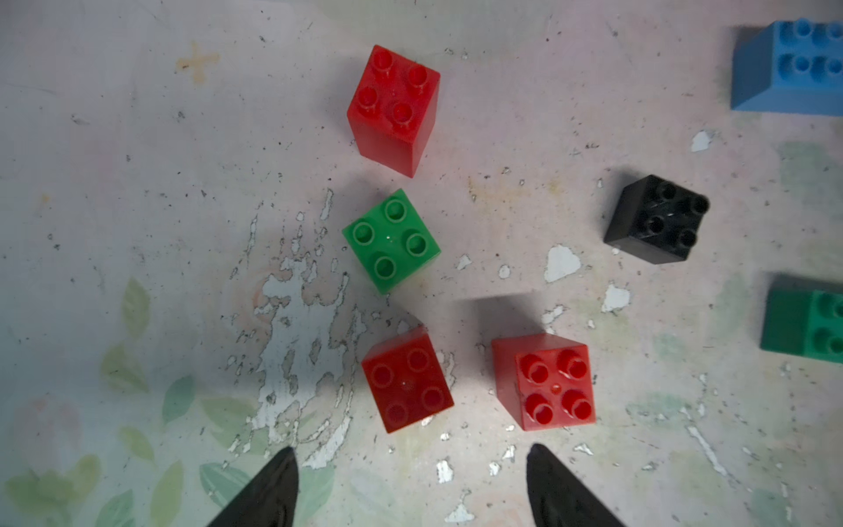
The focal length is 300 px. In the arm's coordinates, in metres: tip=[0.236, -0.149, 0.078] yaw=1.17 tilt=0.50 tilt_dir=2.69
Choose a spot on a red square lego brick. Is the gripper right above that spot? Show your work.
Red square lego brick: pixel (402, 368)
Spot straight below the gripper: (410, 411)
Error right in the image ≈ -0.004 m
Error up in the image ≈ 0.017 m
Image right, in the arm's axes = (cos(yaw), sin(yaw)) = (cos(1.17), sin(1.17)) = (0.390, 0.921)
Image up, in the arm's axes = (-sin(yaw), cos(yaw)) = (-0.921, 0.390)
Move = error right * image right + error up * image up = -0.004 * (0.390, 0.921) + 0.017 * (-0.921, 0.390) = (-0.017, 0.003) m
Target = tip + move = (0.236, -0.149) + (-0.017, 0.003) = (0.219, -0.146) m
Distance to move = sqrt((-0.017)^2 + 0.003^2) = 0.017 m
Lined up (within 0.02 m)? 0.017 < 0.02, so yes
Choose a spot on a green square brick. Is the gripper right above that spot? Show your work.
Green square brick: pixel (390, 240)
Spot straight below the gripper: (410, 411)
Error right in the image ≈ -0.008 m
Error up in the image ≈ 0.068 m
Image right, in the arm's axes = (cos(yaw), sin(yaw)) = (cos(1.17), sin(1.17)) = (0.390, 0.921)
Image up, in the arm's axes = (-sin(yaw), cos(yaw)) = (-0.921, 0.390)
Move = error right * image right + error up * image up = -0.008 * (0.390, 0.921) + 0.068 * (-0.921, 0.390) = (-0.066, 0.019) m
Target = tip + move = (0.236, -0.149) + (-0.066, 0.019) = (0.170, -0.130) m
Distance to move = sqrt((-0.066)^2 + 0.019^2) = 0.069 m
Lined up (within 0.02 m)? 0.069 >= 0.02, so no
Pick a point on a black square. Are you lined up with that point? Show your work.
Black square: pixel (660, 213)
Spot straight below the gripper: (410, 411)
Error right in the image ≈ 0.123 m
Error up in the image ≈ 0.082 m
Image right, in the arm's axes = (cos(yaw), sin(yaw)) = (cos(1.17), sin(1.17)) = (0.390, 0.921)
Image up, in the arm's axes = (-sin(yaw), cos(yaw)) = (-0.921, 0.390)
Move = error right * image right + error up * image up = 0.123 * (0.390, 0.921) + 0.082 * (-0.921, 0.390) = (-0.028, 0.145) m
Target = tip + move = (0.236, -0.149) + (-0.028, 0.145) = (0.208, -0.004) m
Distance to move = sqrt((-0.028)^2 + 0.145^2) = 0.148 m
Lined up (within 0.02 m)? 0.148 >= 0.02, so no
